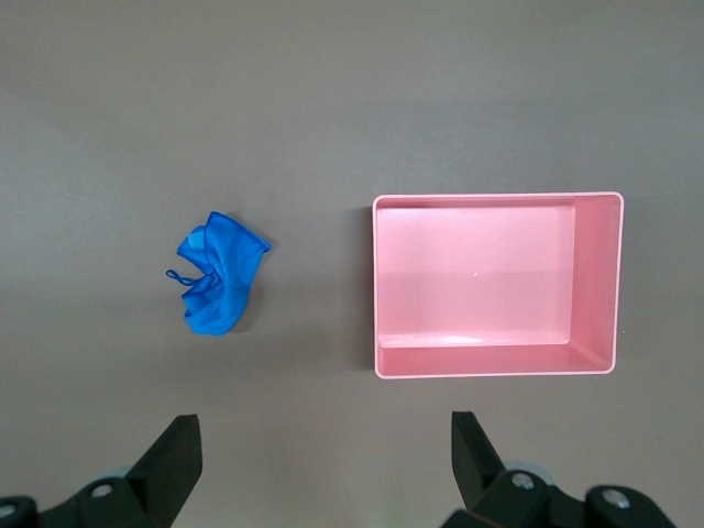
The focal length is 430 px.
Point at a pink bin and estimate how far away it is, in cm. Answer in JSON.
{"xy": [497, 285], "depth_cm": 64.5}
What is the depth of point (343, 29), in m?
0.60
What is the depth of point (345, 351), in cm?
66.2
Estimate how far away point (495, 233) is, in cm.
63.6
